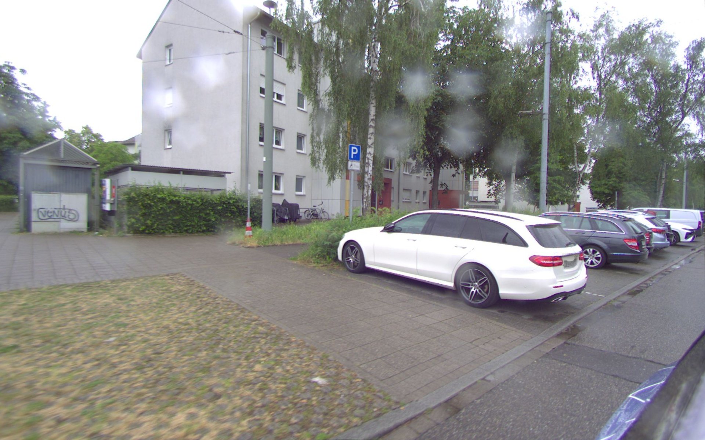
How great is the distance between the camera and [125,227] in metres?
12.1

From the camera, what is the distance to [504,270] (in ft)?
17.7

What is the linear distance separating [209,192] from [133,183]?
273cm

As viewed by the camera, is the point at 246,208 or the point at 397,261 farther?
the point at 246,208

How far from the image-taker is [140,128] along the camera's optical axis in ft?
84.0

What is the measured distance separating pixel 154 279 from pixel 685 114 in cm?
3900

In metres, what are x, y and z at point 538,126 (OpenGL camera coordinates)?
(11.21, 5.08, -21.47)

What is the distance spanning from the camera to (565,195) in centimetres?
5077

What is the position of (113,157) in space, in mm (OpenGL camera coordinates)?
(-35467, 8542, -55145)

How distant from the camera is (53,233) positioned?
1257 centimetres

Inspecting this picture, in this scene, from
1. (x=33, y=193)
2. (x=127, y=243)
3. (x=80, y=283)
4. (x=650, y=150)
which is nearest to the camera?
(x=80, y=283)

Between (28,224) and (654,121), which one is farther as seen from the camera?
(654,121)

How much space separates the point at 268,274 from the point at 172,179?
894 cm

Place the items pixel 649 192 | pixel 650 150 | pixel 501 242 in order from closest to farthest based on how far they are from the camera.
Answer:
pixel 501 242 → pixel 650 150 → pixel 649 192

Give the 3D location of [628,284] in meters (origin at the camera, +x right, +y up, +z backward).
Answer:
(5.87, -1.37, -7.61)

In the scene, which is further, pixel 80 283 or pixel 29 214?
pixel 29 214

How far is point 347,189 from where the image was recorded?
23977 millimetres

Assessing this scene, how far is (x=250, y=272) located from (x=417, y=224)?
11.1 ft

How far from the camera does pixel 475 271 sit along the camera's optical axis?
19.8 ft

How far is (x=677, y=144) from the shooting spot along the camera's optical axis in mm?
29398

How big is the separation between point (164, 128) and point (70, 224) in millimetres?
12556

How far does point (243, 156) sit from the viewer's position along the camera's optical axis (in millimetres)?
19773

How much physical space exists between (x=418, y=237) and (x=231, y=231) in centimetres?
760
